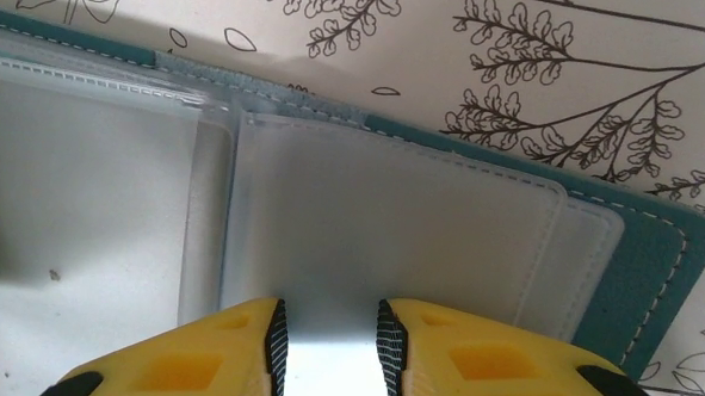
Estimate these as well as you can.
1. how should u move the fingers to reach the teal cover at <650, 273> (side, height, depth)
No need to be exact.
Right by 5 cm, up by 2 cm and back by 1 cm
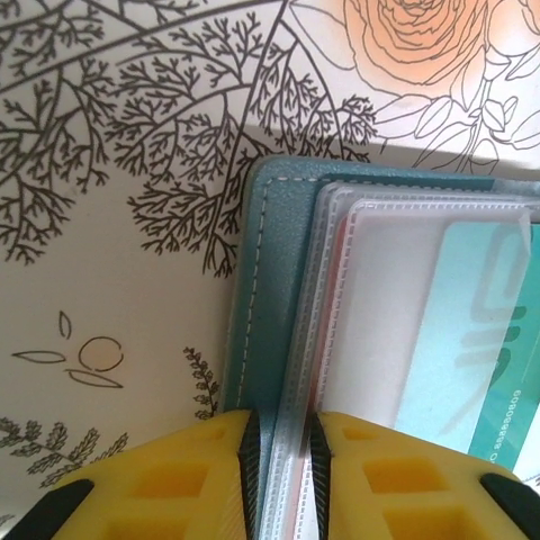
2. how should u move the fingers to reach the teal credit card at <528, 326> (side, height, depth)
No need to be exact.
Right by 6 cm, up by 1 cm and forward by 2 cm
